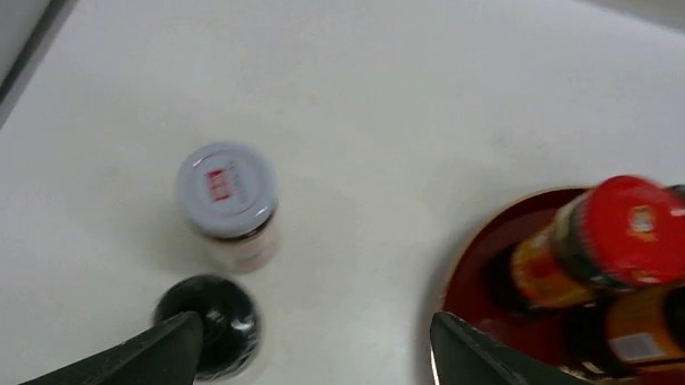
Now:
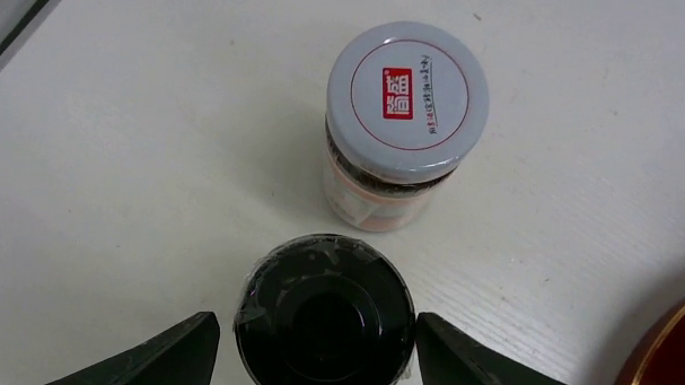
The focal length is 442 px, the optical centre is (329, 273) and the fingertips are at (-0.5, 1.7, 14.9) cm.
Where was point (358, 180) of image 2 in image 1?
[219, 241]
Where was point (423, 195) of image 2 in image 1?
[261, 238]
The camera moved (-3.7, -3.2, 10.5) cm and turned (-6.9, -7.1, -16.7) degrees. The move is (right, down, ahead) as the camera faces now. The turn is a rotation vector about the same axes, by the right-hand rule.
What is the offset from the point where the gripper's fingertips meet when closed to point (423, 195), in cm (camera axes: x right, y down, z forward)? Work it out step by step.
Match in image 1: (261, 238)
Lens distortion: small
Corrected for the turn = (261, 238) rotated by (6.9, 7.1, 16.7) degrees = (336, 175)
Disparity in x = 336 - 423 = -87 px
Pixels from centre = 336 - 329 = 7 px
Depth = (focal length · move right - pixels from centre · move ahead) / disparity = (442 · (-3.7) - 7 · 10.5) / (-87) = (-1635.4 - 73.5) / (-87) = -1708.9 / (-87) = 19.6 cm
Right of the camera = (x - centre x) · depth / focal length = (423 - 329) · 19.6 / 442 = 4.2 cm
Down from the camera = (y - centre y) · depth / focal length = (195 - 273) · 19.6 / 442 = -3.5 cm
Offset = (right, down, depth) - fingertips = (4.2, -3.5, 19.6) - (-0.5, 1.7, 14.9) = (4.7, -5.2, 4.7) cm
Would the fingertips close on that exact spot? no
